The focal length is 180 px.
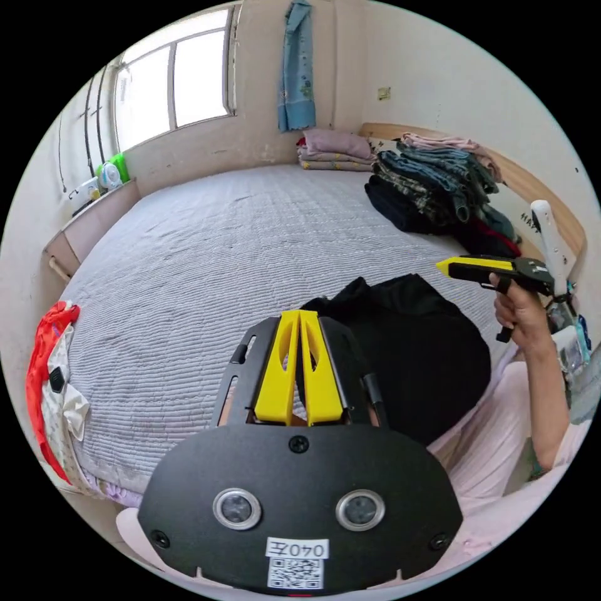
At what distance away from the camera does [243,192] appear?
86.6cm

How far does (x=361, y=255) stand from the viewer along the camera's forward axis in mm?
472

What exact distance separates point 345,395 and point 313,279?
0.346 metres

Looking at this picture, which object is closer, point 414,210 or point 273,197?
point 414,210

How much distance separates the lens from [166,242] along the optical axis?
52.6 cm

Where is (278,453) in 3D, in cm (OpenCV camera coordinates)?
(-0.7, 4.5, 4.3)

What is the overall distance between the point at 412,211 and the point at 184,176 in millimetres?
2091

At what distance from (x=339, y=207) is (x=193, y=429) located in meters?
0.870

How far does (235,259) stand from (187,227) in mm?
387

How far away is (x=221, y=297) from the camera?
13.94 inches

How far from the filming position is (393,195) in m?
0.608

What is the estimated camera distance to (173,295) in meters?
0.360

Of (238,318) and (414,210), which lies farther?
(414,210)

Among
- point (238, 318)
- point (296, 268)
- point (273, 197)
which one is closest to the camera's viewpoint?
point (238, 318)

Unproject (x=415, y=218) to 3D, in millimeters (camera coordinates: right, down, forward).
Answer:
(442, -341, 557)

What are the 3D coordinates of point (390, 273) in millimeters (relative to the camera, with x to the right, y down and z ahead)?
(232, -84, 425)

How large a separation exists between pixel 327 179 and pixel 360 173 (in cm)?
52.6

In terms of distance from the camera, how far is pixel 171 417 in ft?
0.641

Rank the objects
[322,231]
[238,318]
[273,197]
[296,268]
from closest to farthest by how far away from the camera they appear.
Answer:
[238,318]
[296,268]
[322,231]
[273,197]

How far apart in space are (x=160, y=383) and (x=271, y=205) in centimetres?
76.8

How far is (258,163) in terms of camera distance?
1473mm

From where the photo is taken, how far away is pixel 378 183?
26.02 inches
